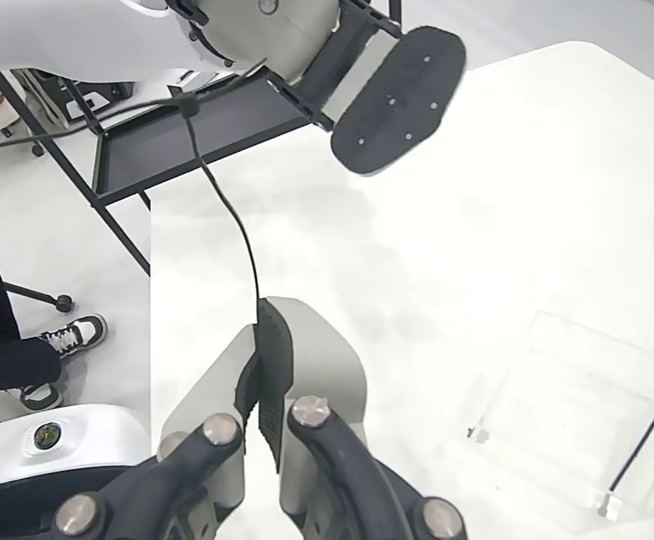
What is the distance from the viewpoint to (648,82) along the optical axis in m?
0.44

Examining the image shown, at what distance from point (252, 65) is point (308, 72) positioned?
27mm

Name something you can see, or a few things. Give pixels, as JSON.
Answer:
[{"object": "zip tie", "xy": [229, 206]}]

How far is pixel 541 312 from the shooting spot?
12.10 inches

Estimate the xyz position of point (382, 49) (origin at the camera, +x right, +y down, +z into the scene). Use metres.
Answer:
(0.022, -0.089, 0.159)

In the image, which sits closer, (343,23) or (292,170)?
(343,23)

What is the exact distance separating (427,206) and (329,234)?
100 millimetres

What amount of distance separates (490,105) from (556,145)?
9.3 cm

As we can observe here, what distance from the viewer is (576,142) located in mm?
406

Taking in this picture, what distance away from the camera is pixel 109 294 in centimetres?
105.0

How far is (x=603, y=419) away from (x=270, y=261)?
0.29 metres

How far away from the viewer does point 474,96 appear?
47.6 cm

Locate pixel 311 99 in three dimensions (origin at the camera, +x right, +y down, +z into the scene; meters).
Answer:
(-0.008, -0.079, 0.179)

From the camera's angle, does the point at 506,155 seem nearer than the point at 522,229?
No

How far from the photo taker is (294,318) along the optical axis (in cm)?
10.2

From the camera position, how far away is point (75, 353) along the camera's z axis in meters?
0.93

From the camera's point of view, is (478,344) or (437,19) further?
(437,19)

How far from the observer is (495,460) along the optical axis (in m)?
0.25
